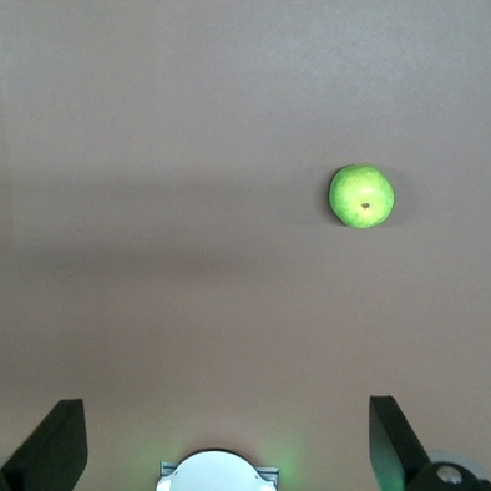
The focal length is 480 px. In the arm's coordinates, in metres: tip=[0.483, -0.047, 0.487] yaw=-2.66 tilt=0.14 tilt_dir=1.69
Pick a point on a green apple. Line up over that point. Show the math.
Green apple: at (362, 197)
Where the gripper would land: (265, 186)
Error right in the picture: about 0.117 m
Error up in the picture: about -0.003 m
Picture right, in the arm's axes = (cos(yaw), sin(yaw)) = (cos(-2.66), sin(-2.66)) = (-0.886, -0.463)
Picture up, in the arm's axes = (-sin(yaw), cos(yaw)) = (0.463, -0.886)
Move = error right * picture right + error up * picture up = 0.117 * (-0.886, -0.463) + (-0.003) * (0.463, -0.886) = (-0.105, -0.052) m
New position = tip + move = (0.483, -0.047) + (-0.105, -0.052) = (0.378, -0.099) m
Length of the move = sqrt((-0.105)^2 + (-0.052)^2) = 0.117 m
Already lined up (within 0.02 m)? 0.117 >= 0.02, so no
